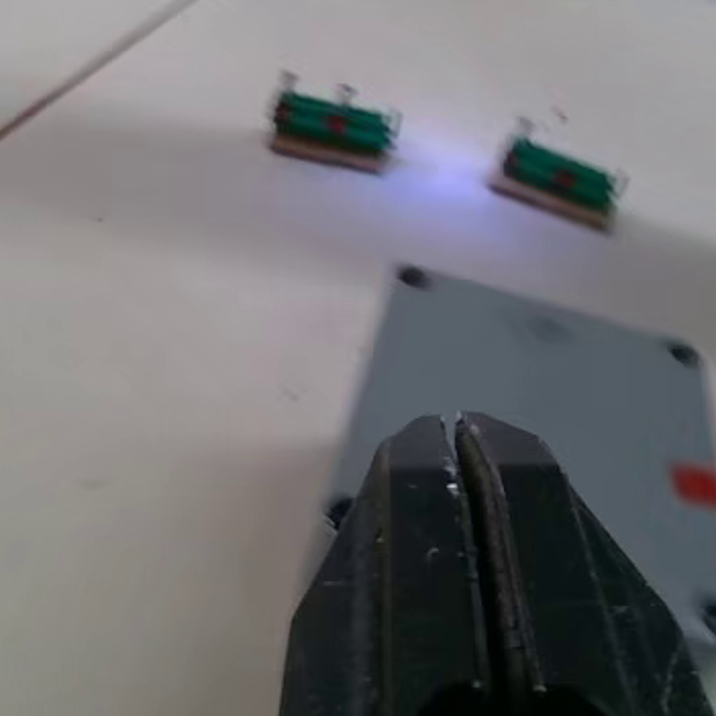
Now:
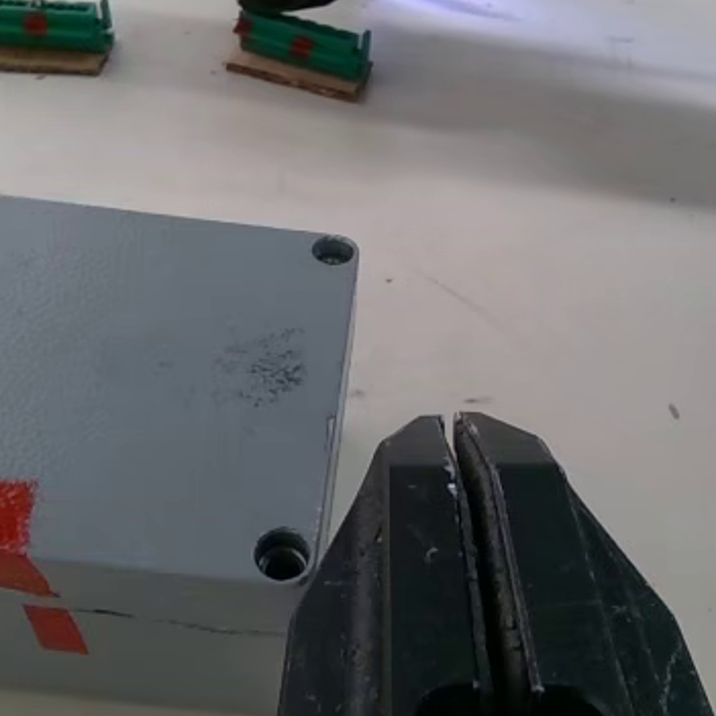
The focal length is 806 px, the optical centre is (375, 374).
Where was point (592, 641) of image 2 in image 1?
on the gripper
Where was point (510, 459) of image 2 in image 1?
on the gripper
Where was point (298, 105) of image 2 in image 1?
[555, 229]
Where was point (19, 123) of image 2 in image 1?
[319, 209]
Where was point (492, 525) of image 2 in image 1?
on the gripper
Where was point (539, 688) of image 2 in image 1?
on the gripper
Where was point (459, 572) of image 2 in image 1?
on the gripper
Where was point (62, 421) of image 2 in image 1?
hidden
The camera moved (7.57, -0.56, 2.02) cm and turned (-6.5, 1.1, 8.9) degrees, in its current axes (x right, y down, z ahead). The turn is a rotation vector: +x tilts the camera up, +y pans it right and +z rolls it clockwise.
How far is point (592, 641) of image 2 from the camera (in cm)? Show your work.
In image 1: it moves with the camera, so can't triangulate
Estimated depth ≈ 6.1 cm
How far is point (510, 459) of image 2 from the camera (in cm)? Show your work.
In image 1: it moves with the camera, so can't triangulate
Estimated depth ≈ 7.9 cm
